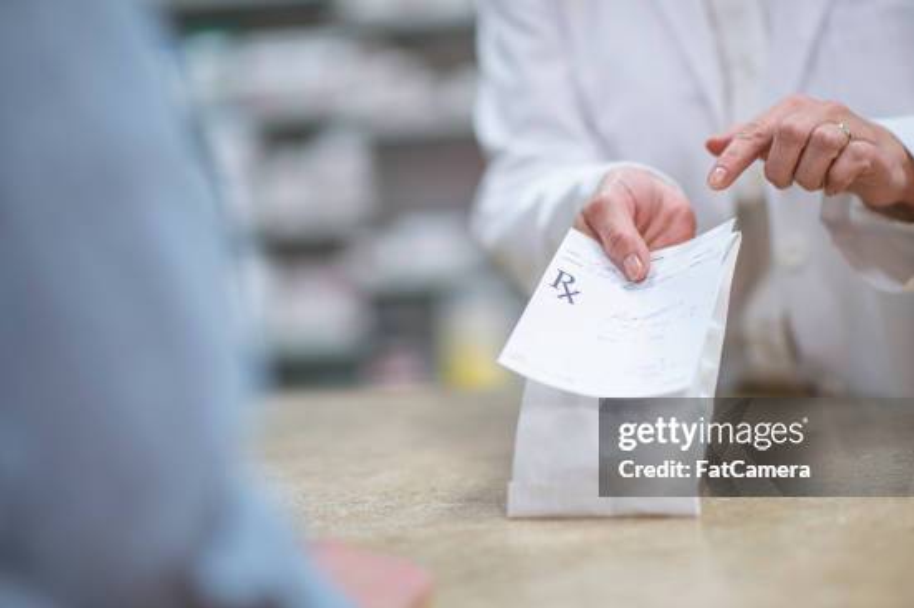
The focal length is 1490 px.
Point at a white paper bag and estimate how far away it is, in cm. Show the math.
Location: (578, 438)
Endpoints: (508, 514), (737, 252)
Apparent size = √((737 − 508)² + (514 − 252)²) = 348 px
Actual size ≈ 25.0 cm
Distance from the camera = focal length × actual size ÷ apparent size = 1490 × 25.0 ÷ 348 = 107.0 cm
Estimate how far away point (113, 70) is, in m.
0.771
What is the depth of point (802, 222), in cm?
142.8
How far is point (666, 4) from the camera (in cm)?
145.1
